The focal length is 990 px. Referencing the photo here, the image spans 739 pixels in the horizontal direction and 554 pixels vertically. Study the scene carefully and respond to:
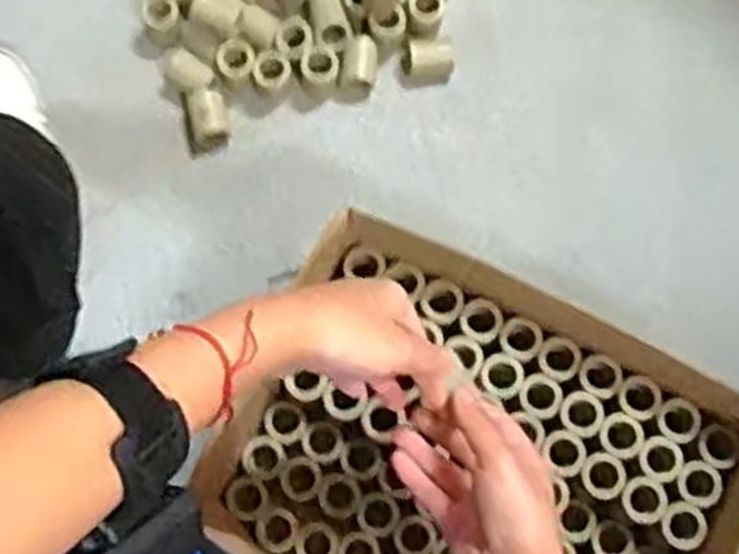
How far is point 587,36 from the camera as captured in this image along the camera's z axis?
787 mm

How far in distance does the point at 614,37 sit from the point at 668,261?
18.5cm

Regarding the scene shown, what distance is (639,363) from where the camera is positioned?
0.645 metres

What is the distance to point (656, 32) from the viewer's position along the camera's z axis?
0.788 meters

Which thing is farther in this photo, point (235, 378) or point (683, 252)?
point (683, 252)

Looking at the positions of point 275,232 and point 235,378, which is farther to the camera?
point 275,232

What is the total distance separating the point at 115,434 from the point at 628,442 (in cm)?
39.4

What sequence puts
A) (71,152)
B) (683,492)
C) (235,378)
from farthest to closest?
1. (71,152)
2. (683,492)
3. (235,378)

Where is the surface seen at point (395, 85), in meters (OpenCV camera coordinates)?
(0.020, -0.150, 0.775)

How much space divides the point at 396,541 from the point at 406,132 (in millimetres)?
312

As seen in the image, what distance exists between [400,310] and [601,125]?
1.181 ft

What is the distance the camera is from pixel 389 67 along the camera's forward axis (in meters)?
0.775

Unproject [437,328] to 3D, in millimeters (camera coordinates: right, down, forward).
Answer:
(44, 34, 650)

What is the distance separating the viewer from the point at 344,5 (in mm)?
750

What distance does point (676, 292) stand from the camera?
29.34 inches

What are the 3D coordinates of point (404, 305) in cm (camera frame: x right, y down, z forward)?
(1.7, 1.4, 48.5)

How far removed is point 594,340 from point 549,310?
3.5cm

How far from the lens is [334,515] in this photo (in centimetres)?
65.5

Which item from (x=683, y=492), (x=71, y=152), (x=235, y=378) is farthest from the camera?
(x=71, y=152)

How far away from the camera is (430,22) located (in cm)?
76.3

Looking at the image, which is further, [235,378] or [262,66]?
[262,66]

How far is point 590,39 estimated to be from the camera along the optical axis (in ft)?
2.579

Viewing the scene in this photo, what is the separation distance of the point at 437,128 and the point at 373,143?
0.168ft
